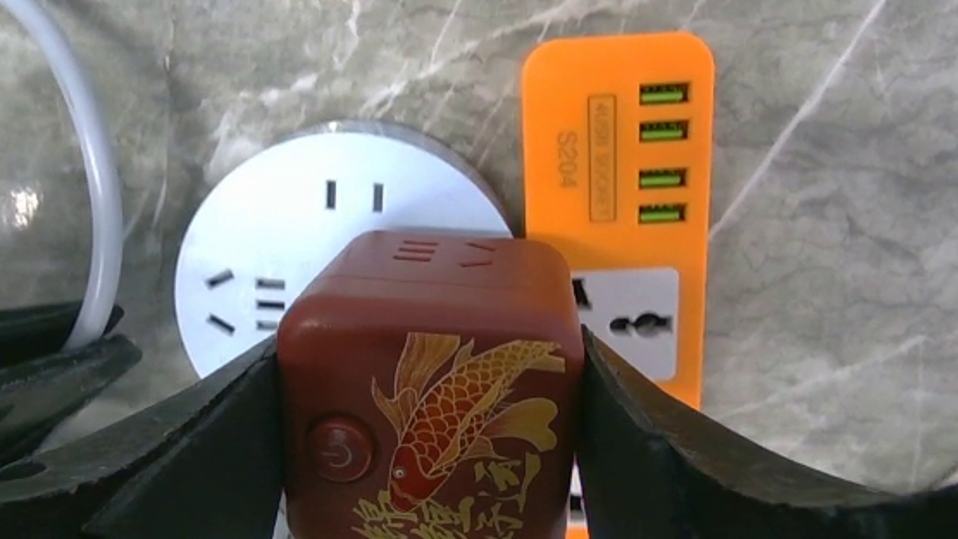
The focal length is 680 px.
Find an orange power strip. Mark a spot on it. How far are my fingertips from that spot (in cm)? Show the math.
Where the fingertips would meet: at (431, 351), depth ≈ 14.9 cm
Orange power strip: at (621, 105), depth ≈ 17.1 cm
Forward = object depth - fingertip depth = 17.1 - 14.9 = 2.2 cm
Right of the fingertips ≈ 4.7 cm
Down from the fingertips ≈ -5.9 cm
Distance = sqrt(forward^2 + right^2 + down^2) = sqrt(2.2^2 + 4.7^2 + (-5.9)^2) = 7.9 cm
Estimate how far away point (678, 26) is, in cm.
19.7
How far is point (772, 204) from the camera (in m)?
0.213
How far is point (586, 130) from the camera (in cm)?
17.3
